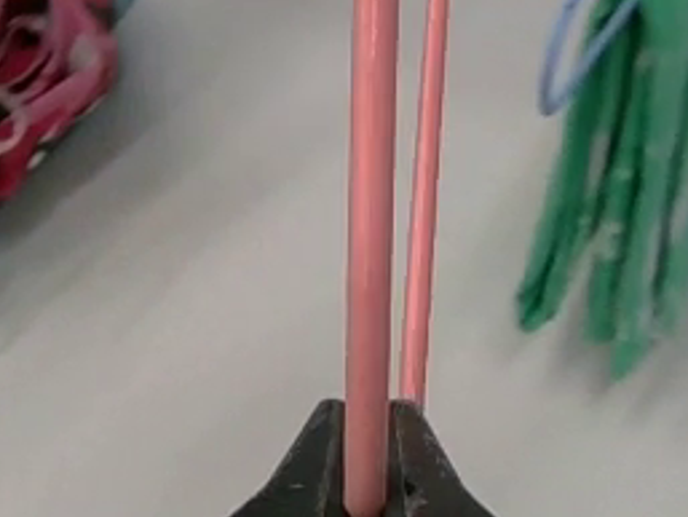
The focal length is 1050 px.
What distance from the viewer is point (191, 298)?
70.0 centimetres

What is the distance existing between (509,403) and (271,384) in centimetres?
14.6

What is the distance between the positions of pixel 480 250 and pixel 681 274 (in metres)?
0.168

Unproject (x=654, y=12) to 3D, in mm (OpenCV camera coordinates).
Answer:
(118, -93, 394)

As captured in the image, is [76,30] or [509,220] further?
[509,220]

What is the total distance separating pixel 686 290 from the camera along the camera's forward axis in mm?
580

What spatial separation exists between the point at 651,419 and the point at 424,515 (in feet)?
1.775

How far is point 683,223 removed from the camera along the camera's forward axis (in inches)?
20.74

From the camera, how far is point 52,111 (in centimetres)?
66.0

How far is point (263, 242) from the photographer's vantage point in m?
0.725

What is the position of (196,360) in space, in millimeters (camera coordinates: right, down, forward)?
(-92, 64, 667)

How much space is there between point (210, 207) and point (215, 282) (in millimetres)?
69

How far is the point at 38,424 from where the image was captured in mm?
648

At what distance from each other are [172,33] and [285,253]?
0.268m

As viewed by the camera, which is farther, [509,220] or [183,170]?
[183,170]

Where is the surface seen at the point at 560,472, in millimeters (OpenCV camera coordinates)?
(124, 122, 590)

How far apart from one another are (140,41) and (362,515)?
823 mm

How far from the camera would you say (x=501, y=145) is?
761 mm

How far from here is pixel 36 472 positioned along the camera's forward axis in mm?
626

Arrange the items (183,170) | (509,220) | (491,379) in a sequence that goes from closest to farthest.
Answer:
(491,379) → (509,220) → (183,170)

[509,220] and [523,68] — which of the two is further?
[523,68]

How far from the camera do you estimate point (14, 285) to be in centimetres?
72.3

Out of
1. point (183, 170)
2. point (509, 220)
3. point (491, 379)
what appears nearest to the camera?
point (491, 379)
